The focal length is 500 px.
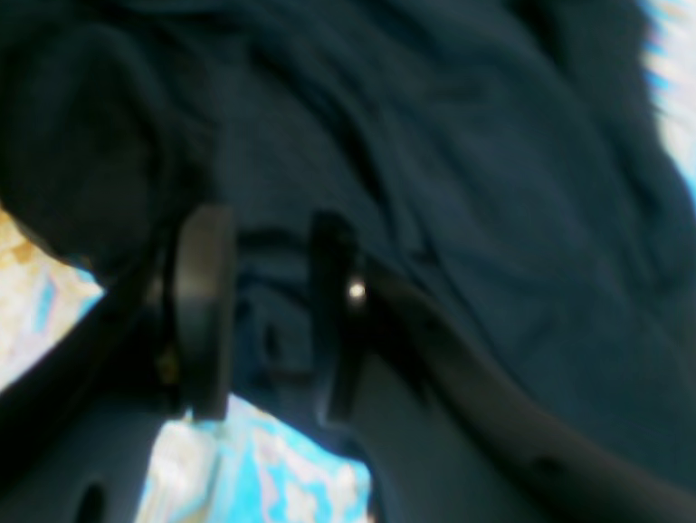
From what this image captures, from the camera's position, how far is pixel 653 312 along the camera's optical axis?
24.8 cm

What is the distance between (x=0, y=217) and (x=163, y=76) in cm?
7.7

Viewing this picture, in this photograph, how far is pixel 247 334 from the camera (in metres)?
0.18

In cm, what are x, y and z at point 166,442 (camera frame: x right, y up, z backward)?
(-6.8, -6.8, -17.6)

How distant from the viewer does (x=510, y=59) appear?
227mm

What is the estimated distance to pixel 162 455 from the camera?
17.6cm

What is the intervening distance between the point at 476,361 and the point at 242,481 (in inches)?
5.63

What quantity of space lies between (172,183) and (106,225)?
0.03m

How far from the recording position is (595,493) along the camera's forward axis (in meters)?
0.05

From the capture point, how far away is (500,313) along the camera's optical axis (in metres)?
0.22

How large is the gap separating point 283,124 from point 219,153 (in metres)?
0.03

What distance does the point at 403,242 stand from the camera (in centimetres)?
19.6

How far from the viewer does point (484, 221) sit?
0.22 meters

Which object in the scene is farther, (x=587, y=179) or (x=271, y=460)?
(x=587, y=179)

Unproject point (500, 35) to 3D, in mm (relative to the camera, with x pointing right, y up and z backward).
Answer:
(63, 96, -229)

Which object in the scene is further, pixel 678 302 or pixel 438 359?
pixel 678 302

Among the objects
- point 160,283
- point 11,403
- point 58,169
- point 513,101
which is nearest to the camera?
point 11,403

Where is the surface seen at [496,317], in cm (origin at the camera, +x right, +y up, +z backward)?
(6.0, -2.3, -21.8)

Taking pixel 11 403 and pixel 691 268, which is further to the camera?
pixel 691 268

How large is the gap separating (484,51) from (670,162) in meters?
0.11

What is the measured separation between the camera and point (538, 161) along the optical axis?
9.21 inches

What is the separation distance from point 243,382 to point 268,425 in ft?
0.07

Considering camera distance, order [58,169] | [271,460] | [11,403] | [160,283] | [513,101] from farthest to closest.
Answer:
[513,101], [271,460], [58,169], [160,283], [11,403]
